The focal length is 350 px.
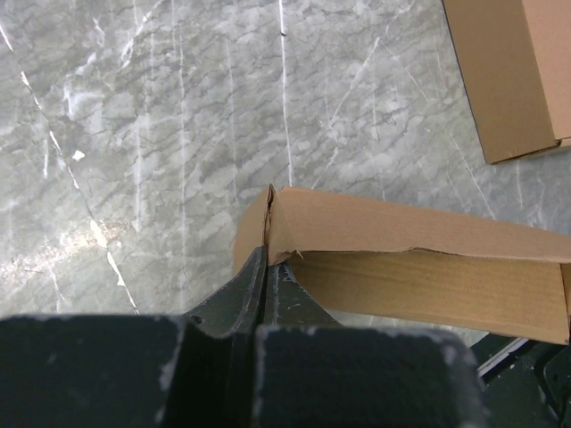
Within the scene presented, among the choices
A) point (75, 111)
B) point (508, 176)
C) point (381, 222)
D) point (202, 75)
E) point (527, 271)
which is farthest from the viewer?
point (508, 176)

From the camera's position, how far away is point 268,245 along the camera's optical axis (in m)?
0.144

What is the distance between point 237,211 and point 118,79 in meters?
0.118

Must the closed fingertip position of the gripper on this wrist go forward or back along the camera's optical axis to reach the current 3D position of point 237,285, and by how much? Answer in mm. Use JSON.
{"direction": "back", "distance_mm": 50}

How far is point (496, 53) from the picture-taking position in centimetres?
27.5

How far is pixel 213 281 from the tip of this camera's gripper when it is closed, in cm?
9.9

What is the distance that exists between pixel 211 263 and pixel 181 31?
0.164m

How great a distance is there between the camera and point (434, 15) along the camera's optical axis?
12.11 inches

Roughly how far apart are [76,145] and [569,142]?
1.121 ft

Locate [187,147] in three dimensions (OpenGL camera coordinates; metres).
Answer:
(-0.066, 0.047, -0.239)

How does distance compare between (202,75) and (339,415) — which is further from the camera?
(202,75)

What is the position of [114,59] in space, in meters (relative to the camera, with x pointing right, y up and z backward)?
(-0.113, 0.105, -0.231)

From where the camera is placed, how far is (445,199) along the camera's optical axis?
29.2cm

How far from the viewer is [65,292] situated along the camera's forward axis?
0.693 feet

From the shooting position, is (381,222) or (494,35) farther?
(494,35)

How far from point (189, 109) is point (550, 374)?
36.5 cm

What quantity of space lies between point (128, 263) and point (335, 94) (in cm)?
19.5

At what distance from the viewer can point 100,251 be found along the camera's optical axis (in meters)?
0.219

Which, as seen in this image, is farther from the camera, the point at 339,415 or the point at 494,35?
the point at 494,35

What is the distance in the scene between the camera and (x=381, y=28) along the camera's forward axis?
291mm

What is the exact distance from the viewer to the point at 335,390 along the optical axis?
0.097 feet

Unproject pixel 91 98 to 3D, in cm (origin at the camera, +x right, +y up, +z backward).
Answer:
(-12.5, 7.7, -22.5)

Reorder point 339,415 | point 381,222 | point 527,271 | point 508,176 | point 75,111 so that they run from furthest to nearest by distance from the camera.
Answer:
point 508,176 → point 75,111 → point 527,271 → point 381,222 → point 339,415

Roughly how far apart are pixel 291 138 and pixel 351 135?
1.97 inches

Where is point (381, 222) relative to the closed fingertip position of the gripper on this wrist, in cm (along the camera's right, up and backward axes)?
(5.1, 1.5, -1.4)

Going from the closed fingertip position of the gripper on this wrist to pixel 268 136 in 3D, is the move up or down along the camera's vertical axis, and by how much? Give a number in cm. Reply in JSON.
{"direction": "up", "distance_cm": 7.6}

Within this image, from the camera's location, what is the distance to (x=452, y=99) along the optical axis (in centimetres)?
30.4
